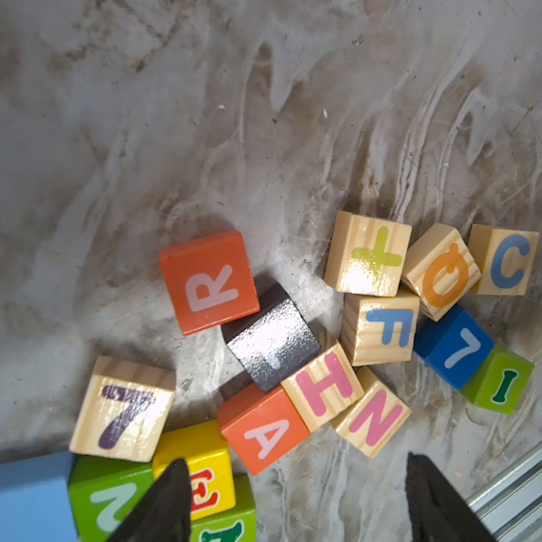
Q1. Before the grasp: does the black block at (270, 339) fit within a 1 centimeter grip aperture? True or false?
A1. False

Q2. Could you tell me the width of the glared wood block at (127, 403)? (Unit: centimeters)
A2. 2.9 centimeters

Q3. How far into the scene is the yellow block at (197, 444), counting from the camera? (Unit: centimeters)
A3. 14.9 centimeters

